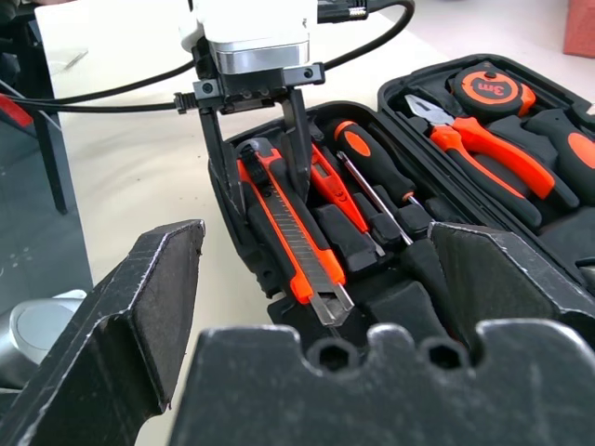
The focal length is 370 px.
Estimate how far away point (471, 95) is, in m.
0.31
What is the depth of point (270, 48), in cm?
16.3
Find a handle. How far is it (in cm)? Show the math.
Position in the image: (364, 150)
Endpoints: (361, 171), (385, 151)
Apparent span = √((385 - 361)² + (171 - 151)²) = 31 px
Physical span ≈ 2.3 cm
Distance = focal length × physical span / apparent span = 370 × 2.3 / 31 = 27.5 cm
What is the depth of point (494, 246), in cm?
7.4
